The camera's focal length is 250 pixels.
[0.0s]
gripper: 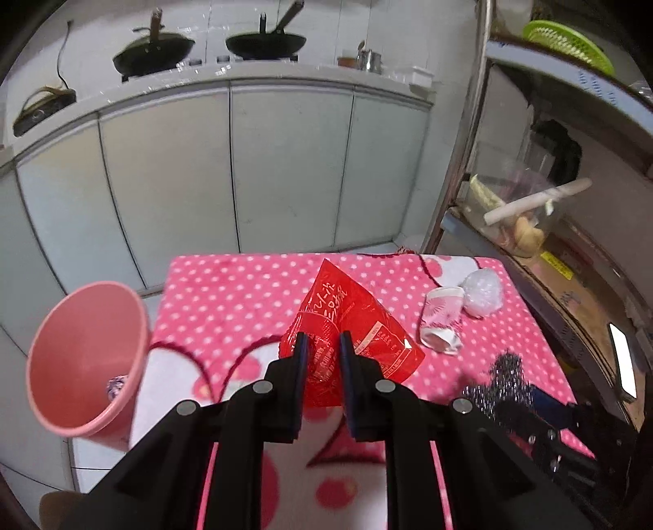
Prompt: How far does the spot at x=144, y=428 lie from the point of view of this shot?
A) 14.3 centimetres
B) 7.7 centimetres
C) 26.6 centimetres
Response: A) 14.3 centimetres

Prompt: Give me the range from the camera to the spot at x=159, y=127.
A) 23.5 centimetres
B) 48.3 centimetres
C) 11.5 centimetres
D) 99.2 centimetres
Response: B) 48.3 centimetres

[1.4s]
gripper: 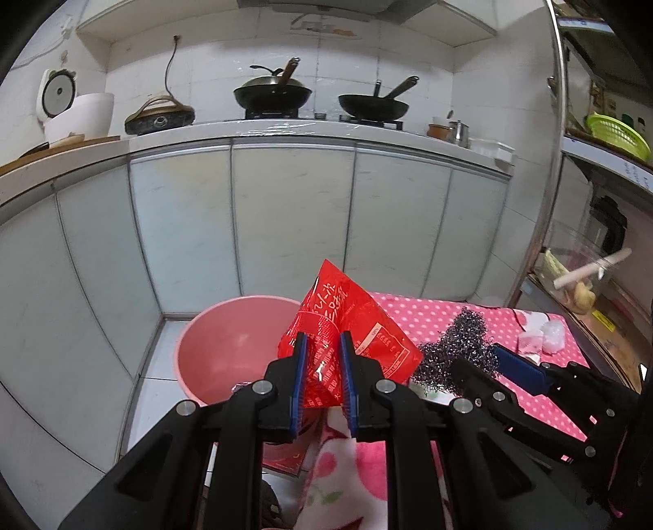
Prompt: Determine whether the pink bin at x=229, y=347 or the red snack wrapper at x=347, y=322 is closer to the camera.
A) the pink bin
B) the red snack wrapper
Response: B) the red snack wrapper

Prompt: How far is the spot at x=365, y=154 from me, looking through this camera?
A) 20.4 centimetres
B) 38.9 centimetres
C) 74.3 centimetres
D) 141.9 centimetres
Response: C) 74.3 centimetres

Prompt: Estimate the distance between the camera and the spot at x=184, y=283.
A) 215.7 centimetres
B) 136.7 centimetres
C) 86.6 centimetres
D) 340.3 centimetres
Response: C) 86.6 centimetres

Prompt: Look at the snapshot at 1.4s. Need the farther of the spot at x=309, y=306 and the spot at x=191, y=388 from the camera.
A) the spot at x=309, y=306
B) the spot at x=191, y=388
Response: B) the spot at x=191, y=388

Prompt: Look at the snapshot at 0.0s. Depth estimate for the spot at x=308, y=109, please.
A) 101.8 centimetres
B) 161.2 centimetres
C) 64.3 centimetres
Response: C) 64.3 centimetres

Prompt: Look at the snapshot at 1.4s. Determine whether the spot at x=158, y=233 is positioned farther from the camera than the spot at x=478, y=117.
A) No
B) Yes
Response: A) No

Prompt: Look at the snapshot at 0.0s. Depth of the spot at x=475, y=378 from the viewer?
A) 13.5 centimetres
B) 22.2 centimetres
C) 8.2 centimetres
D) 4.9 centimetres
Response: B) 22.2 centimetres

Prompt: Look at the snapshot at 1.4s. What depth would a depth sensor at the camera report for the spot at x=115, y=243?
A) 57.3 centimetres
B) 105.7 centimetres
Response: A) 57.3 centimetres

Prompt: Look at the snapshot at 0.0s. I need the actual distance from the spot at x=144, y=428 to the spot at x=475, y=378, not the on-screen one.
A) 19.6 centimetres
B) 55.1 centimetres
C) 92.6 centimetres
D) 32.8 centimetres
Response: D) 32.8 centimetres

